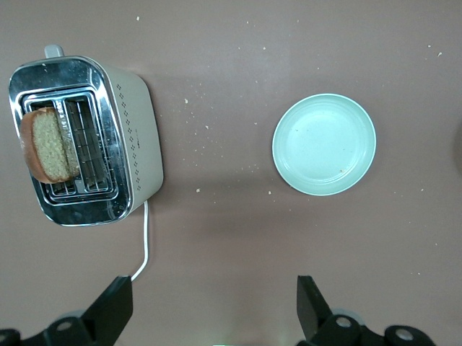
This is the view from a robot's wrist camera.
What move in the plane normal to the approach direction makes the tool tip face the toaster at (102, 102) head-on?
A) 17.3 centimeters right, 14.4 centimeters down
B) 17.3 centimeters right, 14.4 centimeters up
C) 17.3 centimeters left, 14.4 centimeters up
D) 17.3 centimeters left, 14.4 centimeters down

C) 17.3 centimeters left, 14.4 centimeters up

Is the bread right of the gripper or left of it?
A) left
B) right

A) left

Moving forward 15 centimeters along where it's aimed, does the hand stay short of the toaster?
A) Yes
B) No

A) Yes

Is the gripper going to be short of the bread even after moving 40 centimeters in the direction it points?
A) Yes
B) No

B) No

